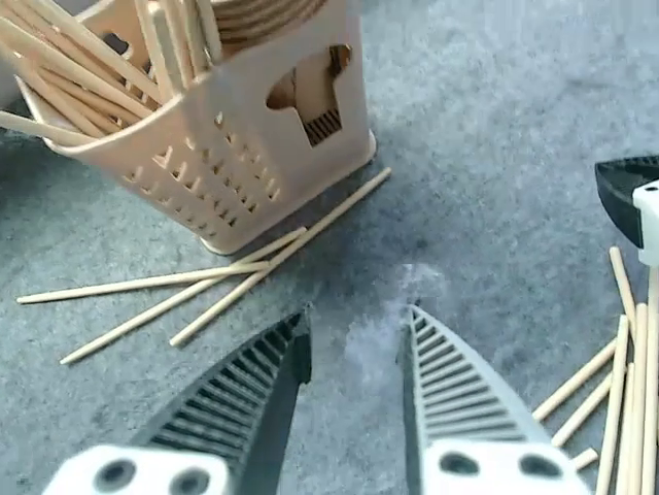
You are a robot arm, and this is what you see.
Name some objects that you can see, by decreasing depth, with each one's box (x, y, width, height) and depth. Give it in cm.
1. wooden stick: [610, 246, 26, 92], 27.7 cm
2. wooden stick: [532, 338, 85, 84], 26.5 cm
3. wooden stick: [551, 373, 62, 75], 26.1 cm
4. wooden stick: [641, 267, 18, 228], 25.8 cm
5. wooden stick: [571, 448, 27, 23], 25.2 cm
6. wooden stick: [628, 303, 20, 192], 25.1 cm
7. wooden stick: [595, 316, 34, 179], 25.0 cm
8. wooden stick: [615, 363, 20, 132], 24.7 cm
9. beige plastic basket: [46, 0, 329, 254], 23.5 cm
10. wooden stick: [38, 68, 101, 57], 20.7 cm
11. wooden stick: [0, 18, 151, 100], 20.5 cm
12. wooden stick: [21, 0, 141, 103], 20.0 cm
13. wooden stick: [0, 41, 104, 96], 18.6 cm
14. wooden stick: [160, 0, 34, 89], 17.5 cm
15. wooden stick: [196, 0, 26, 65], 16.5 cm
16. wooden stick: [0, 111, 96, 35], 16.0 cm

